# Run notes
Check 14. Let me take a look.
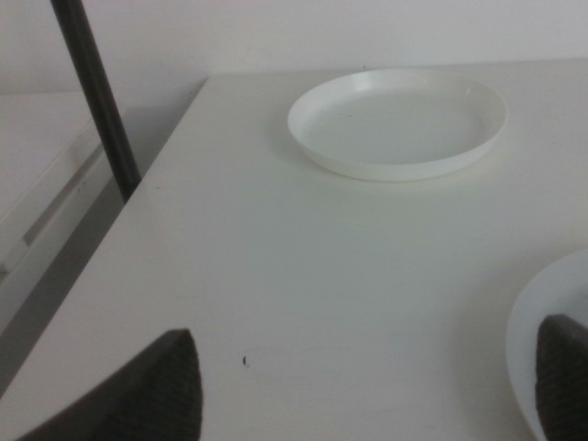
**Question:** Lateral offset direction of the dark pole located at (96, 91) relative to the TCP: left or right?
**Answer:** left

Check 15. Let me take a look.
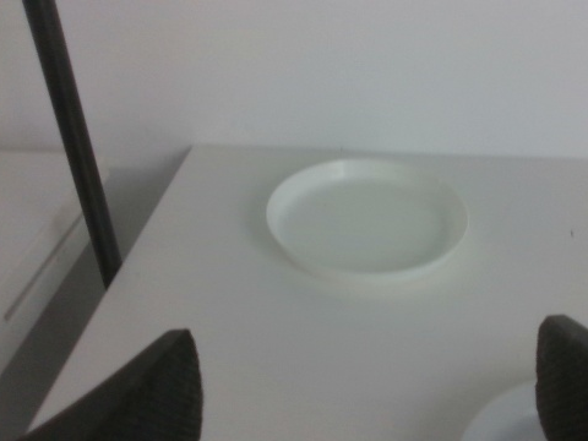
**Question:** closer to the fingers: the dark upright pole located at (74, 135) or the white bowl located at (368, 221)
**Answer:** dark upright pole

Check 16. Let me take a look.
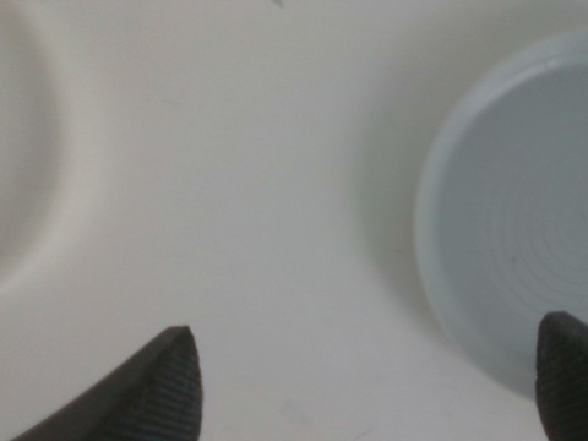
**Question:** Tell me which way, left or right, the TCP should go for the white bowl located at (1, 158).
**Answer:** left

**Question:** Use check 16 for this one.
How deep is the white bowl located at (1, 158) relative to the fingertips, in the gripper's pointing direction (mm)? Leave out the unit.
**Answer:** 165

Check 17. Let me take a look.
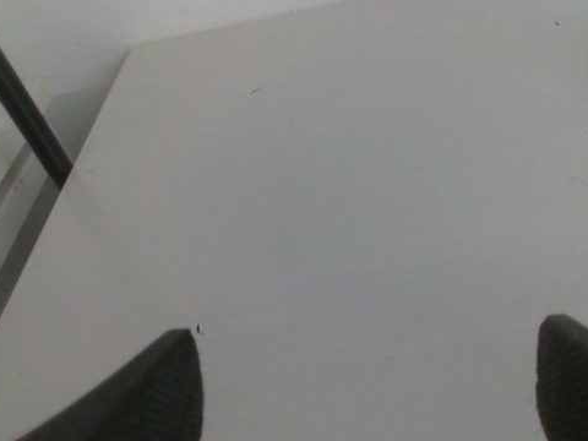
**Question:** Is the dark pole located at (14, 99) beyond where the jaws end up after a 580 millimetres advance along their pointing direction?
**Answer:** No

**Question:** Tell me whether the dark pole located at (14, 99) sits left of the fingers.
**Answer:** Yes

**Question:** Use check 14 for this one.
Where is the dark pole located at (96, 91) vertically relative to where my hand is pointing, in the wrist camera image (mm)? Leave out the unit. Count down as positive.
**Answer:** -10

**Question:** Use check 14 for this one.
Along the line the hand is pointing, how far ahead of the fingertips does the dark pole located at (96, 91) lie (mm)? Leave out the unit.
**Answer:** 304

